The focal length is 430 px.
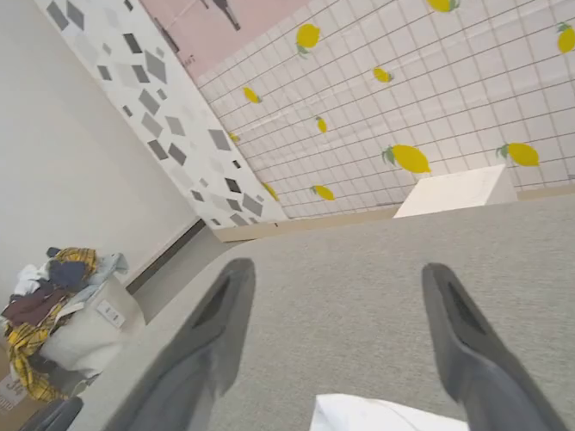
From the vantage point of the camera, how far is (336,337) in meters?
0.36

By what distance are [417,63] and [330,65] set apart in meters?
0.22

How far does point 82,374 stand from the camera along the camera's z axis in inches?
64.65

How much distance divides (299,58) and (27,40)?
142.4 cm

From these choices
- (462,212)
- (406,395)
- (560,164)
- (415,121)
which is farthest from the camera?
(415,121)

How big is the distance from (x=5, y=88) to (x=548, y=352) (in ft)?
7.01

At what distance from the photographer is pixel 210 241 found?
213.2 centimetres

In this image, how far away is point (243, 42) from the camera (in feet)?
3.72

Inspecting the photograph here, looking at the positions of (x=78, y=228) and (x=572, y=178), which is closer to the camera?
(x=572, y=178)

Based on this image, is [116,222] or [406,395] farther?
[116,222]

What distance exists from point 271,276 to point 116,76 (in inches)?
52.75

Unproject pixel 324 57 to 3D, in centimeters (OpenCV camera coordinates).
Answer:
(8.9, -37.4, 101.4)

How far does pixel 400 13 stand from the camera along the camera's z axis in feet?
2.75

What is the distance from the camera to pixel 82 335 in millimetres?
1555

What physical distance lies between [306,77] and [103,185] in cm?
135.3

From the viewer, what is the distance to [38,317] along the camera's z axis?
150.5 cm

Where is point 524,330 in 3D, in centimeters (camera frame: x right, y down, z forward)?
(15.2, 7.4, 25.6)

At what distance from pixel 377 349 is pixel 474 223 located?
0.530ft

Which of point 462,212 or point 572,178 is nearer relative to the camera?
point 462,212

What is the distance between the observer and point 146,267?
216.7 cm

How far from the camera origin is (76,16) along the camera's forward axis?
150.6cm

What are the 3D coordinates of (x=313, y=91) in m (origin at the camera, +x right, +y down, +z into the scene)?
(0.070, -0.316, 1.095)

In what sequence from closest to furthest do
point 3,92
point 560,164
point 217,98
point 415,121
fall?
point 560,164 < point 415,121 < point 217,98 < point 3,92
